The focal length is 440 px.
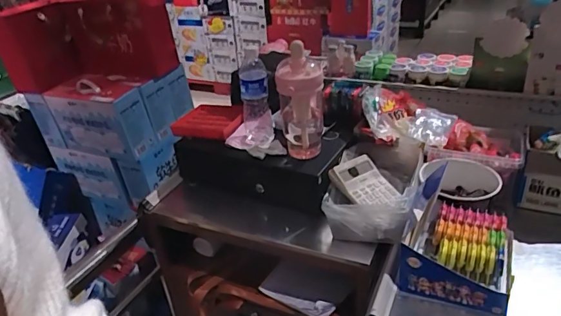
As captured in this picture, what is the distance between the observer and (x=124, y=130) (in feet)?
4.573

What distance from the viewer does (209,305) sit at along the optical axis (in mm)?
1108

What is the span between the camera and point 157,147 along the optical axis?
1.504 metres

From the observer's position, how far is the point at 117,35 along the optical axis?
54.78 inches

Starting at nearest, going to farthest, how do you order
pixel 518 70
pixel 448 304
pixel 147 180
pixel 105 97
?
pixel 448 304, pixel 518 70, pixel 105 97, pixel 147 180

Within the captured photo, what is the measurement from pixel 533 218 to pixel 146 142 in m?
1.142

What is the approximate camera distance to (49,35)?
1.524 m

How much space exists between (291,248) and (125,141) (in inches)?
29.58

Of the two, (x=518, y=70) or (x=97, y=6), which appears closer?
(x=518, y=70)

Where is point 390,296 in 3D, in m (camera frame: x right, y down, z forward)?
(0.192, 0.242, 0.762)

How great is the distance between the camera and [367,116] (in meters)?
1.041

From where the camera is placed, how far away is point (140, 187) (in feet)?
4.972

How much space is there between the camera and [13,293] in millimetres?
227

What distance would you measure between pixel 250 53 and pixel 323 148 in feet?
0.912

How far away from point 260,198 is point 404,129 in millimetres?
379

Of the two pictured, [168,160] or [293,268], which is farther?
[168,160]

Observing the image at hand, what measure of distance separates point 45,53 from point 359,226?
1314 mm

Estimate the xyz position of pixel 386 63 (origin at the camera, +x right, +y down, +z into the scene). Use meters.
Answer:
(0.328, -0.292, 1.351)

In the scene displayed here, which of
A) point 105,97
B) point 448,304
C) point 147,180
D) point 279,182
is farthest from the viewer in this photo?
point 147,180

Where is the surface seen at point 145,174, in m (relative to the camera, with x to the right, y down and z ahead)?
(-0.448, 0.055, 1.448)

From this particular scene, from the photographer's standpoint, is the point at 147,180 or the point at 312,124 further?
the point at 147,180

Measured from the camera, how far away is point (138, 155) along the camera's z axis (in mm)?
1446

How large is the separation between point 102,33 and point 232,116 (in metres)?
0.597
